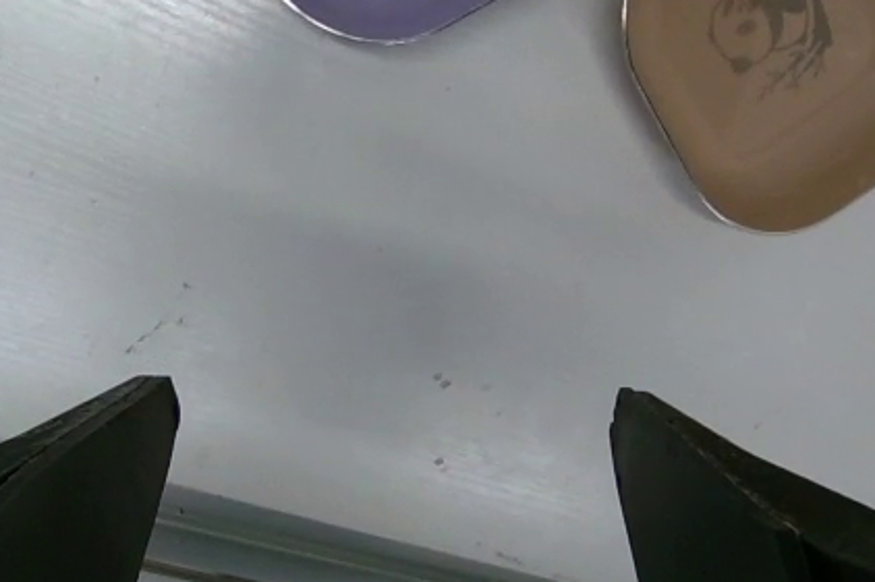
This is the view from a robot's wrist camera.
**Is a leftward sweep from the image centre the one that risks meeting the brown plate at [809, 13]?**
No.

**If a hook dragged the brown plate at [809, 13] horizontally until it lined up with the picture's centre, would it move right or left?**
Left.

